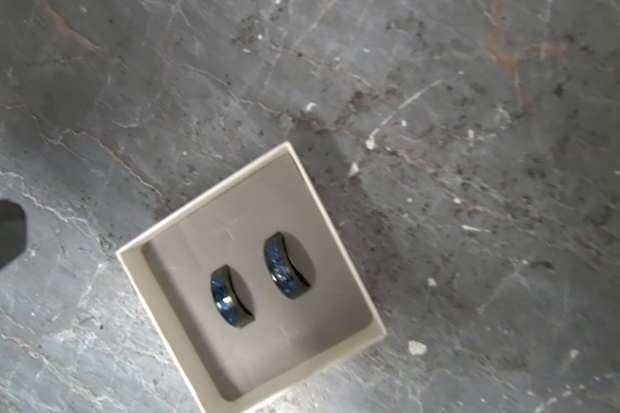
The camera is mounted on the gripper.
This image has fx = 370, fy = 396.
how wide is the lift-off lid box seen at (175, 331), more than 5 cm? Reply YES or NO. YES
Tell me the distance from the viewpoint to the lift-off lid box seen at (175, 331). Around 6.2 in
